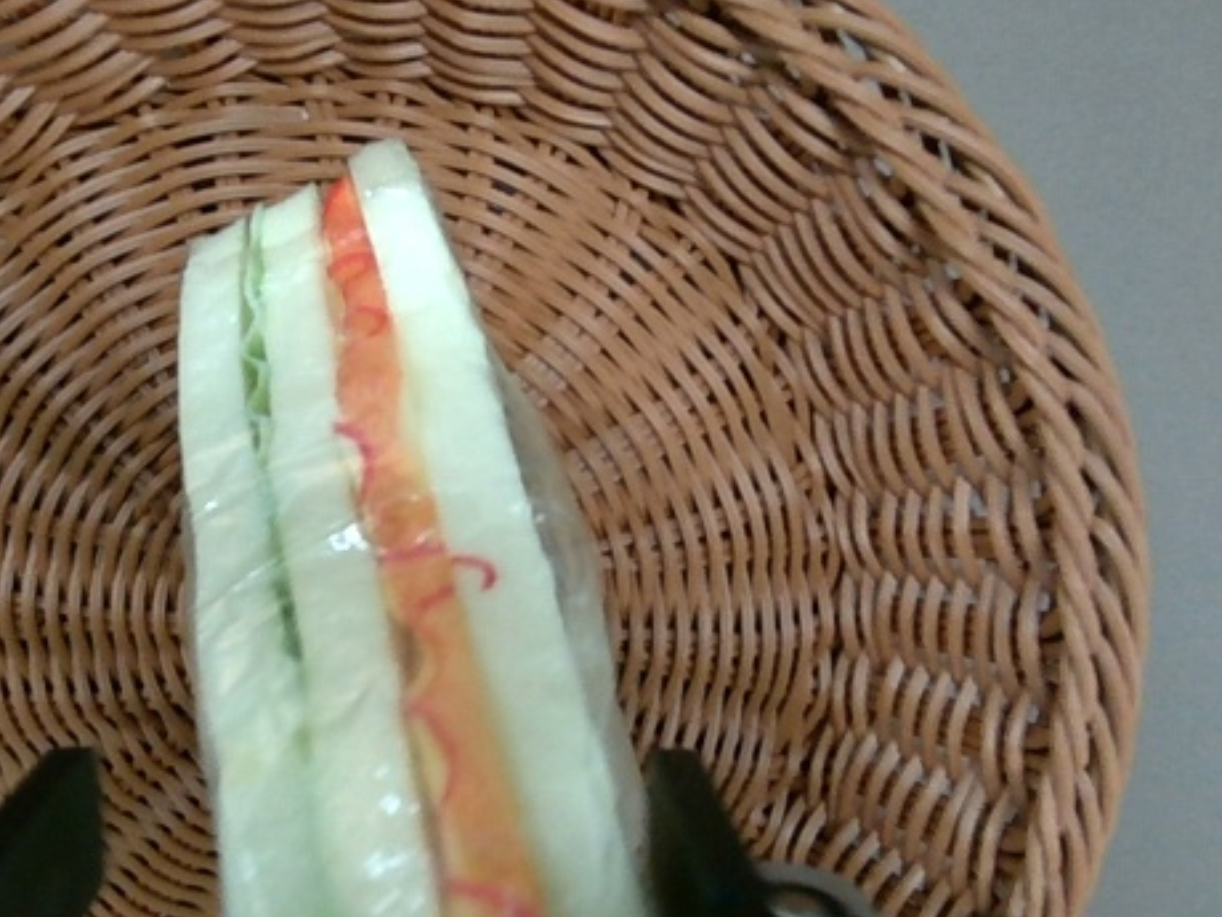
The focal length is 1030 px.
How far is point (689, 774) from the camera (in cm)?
13.9
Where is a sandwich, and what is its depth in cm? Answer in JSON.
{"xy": [386, 671], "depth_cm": 12.7}
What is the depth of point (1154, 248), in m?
0.22
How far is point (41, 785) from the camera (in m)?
0.14
